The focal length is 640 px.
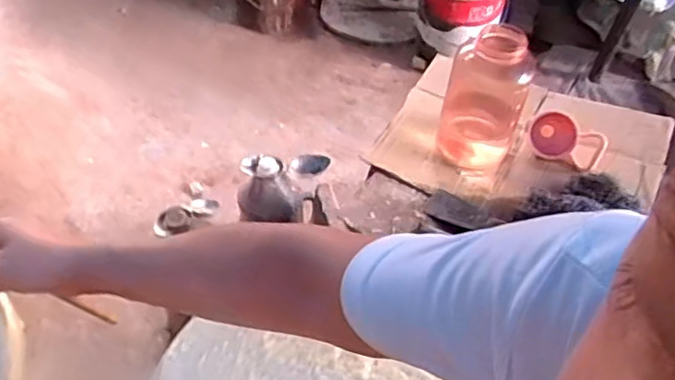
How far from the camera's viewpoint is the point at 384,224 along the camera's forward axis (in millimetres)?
864

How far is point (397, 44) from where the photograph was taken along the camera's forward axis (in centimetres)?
243.0

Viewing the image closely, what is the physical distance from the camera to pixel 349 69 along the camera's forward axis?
2284 mm

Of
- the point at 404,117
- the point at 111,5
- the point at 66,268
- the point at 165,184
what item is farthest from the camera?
the point at 111,5

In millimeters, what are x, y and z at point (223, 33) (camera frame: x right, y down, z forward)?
(-431, -592, 2426)

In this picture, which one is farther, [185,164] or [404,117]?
[185,164]

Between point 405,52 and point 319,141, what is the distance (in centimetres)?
62.0

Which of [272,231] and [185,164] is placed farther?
[185,164]

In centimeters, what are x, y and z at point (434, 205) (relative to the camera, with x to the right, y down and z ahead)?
(13.5, 2.1, 88.8)

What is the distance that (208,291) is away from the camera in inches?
18.74

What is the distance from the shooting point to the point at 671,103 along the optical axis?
216.0 cm

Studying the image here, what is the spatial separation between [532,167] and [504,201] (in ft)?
0.258

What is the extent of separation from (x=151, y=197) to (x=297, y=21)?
0.905 metres

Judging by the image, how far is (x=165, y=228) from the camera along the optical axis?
4.298 ft

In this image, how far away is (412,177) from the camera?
3.014 ft

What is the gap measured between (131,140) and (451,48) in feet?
3.543

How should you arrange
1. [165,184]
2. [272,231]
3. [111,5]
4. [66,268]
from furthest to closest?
1. [111,5]
2. [165,184]
3. [66,268]
4. [272,231]

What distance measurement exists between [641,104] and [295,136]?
1.185 m

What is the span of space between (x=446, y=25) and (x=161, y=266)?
1776 mm

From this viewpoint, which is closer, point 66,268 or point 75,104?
point 66,268

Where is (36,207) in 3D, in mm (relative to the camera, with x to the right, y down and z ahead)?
(-847, 51, 1802)

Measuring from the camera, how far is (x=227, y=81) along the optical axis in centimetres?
218.0

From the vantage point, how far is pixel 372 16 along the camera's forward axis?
244.6 centimetres
